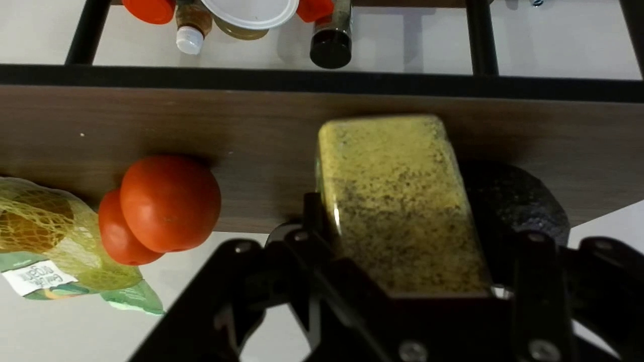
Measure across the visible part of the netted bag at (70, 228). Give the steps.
Actual size ≈ 5.5 cm
Opposite edges: (56, 265), (81, 201)
Size in the image = √((81 − 56)² + (265 − 201)²) = 69 px
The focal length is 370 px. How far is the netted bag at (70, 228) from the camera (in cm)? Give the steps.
Distance = focal length × actual size ÷ size in the image = 370 × 5.5 ÷ 69 = 29.5 cm
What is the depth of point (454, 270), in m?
0.132
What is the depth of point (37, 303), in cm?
53.1
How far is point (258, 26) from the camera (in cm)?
41.3
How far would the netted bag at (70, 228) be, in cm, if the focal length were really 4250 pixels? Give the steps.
Distance = focal length × actual size ÷ size in the image = 4250 × 5.5 ÷ 69 = 338.8 cm
